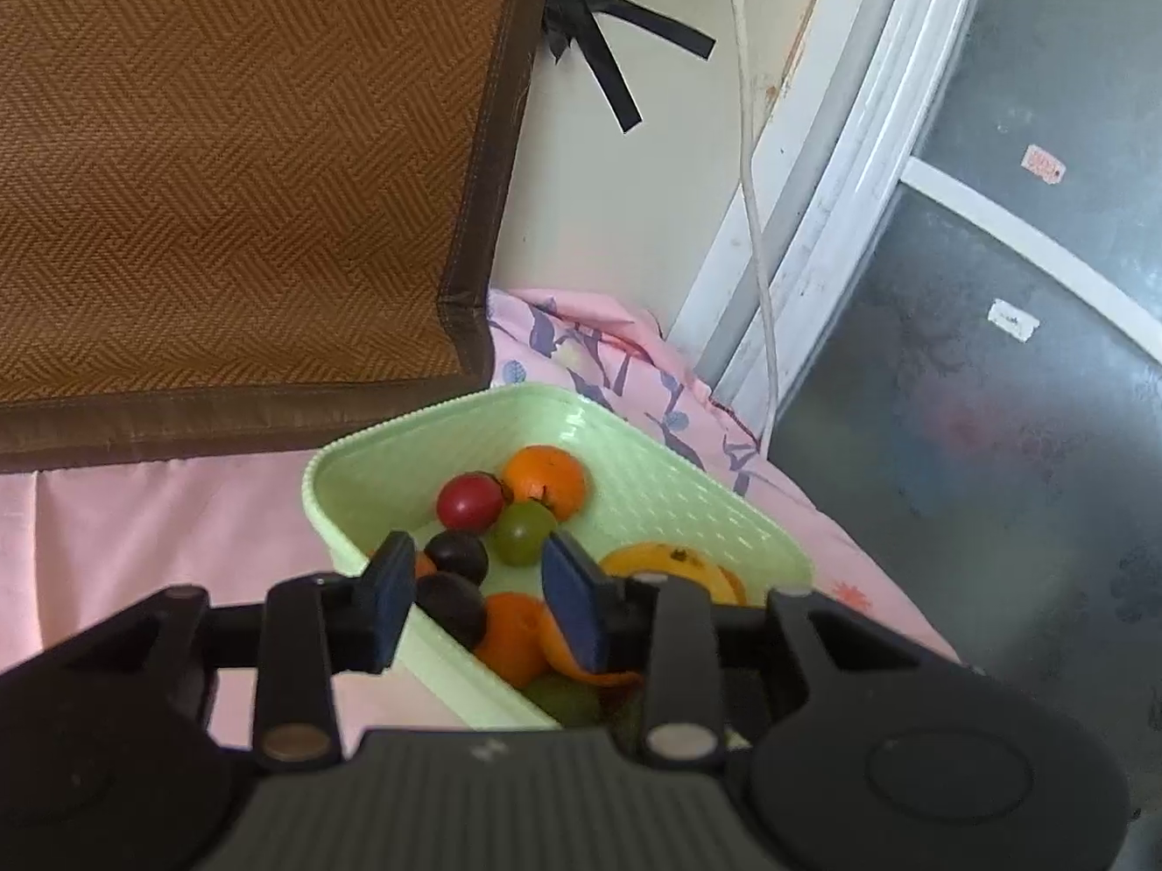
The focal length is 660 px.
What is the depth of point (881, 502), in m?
0.468
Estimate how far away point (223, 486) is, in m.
0.276
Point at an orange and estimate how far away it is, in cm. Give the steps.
Position in the image: (547, 474)
Opposite edges: (509, 461), (586, 497)
Apparent span = √((586 − 509)² + (497 − 461)²) = 85 px
Actual span ≈ 4.0 cm
Distance from the camera = focal length × actual span ÷ apparent span = 660 × 4.0 ÷ 85 = 31.1 cm
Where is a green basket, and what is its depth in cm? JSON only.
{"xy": [372, 482], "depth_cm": 25.4}
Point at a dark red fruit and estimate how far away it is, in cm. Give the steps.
Position in the image: (469, 502)
Opposite edges: (438, 496), (504, 506)
Apparent span = √((504 − 438)² + (506 − 496)²) = 67 px
Actual span ≈ 2.9 cm
Distance from the camera = focal length × actual span ÷ apparent span = 660 × 2.9 ÷ 67 = 28.6 cm
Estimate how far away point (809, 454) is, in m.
0.527
